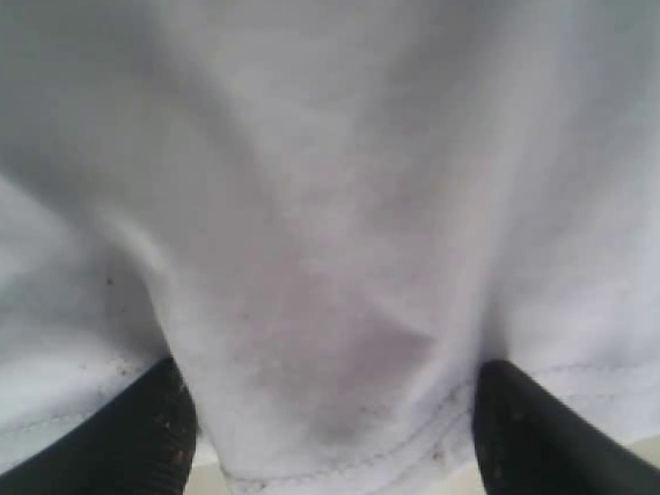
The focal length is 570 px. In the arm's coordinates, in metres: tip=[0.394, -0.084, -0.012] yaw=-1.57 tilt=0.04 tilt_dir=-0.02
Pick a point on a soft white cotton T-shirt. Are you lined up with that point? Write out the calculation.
Soft white cotton T-shirt: pixel (332, 196)
Spot straight below the gripper: (332, 372)
Error right in the picture ≈ 0.000 m
Error up in the picture ≈ 0.041 m
Picture right, in the arm's axes = (cos(yaw), sin(yaw)) = (cos(-1.57), sin(-1.57)) = (0.001, -1.000)
Picture up, in the arm's axes = (-sin(yaw), cos(yaw)) = (1.000, 0.001)
Move = error right × picture right + error up × picture up = 0.000 × (0.001, -1.000) + 0.041 × (1.000, 0.001) = (0.041, 0.000) m
Target = tip + move = (0.394, -0.084) + (0.041, 0.000) = (0.435, -0.084) m
Distance to move = √(0.041² + 0.000²) = 0.041 m
Lined up (within 0.02 m)? 0.041 ≥ 0.02, so no
